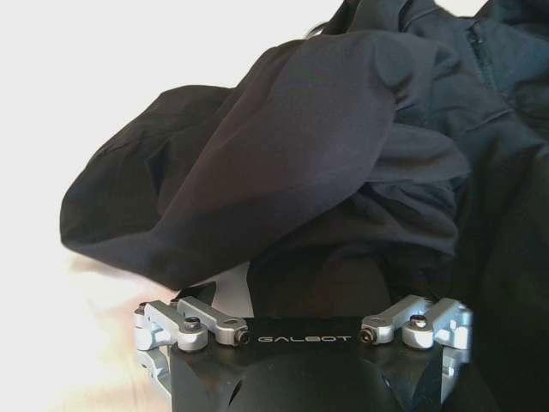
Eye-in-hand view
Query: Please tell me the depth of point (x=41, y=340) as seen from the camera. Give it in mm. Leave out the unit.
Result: 214
